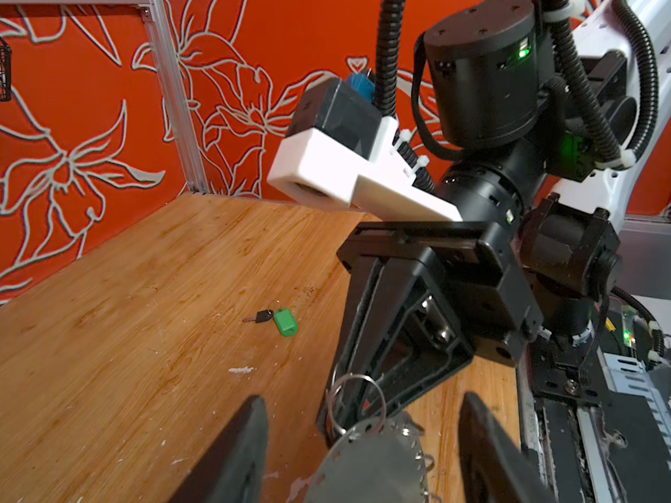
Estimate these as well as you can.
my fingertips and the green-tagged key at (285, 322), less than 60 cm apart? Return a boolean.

True

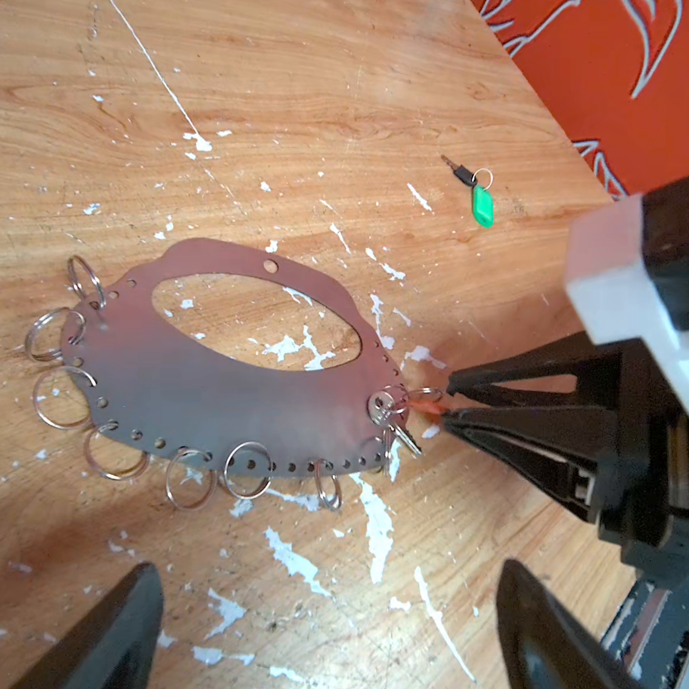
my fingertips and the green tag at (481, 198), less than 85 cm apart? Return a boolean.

True

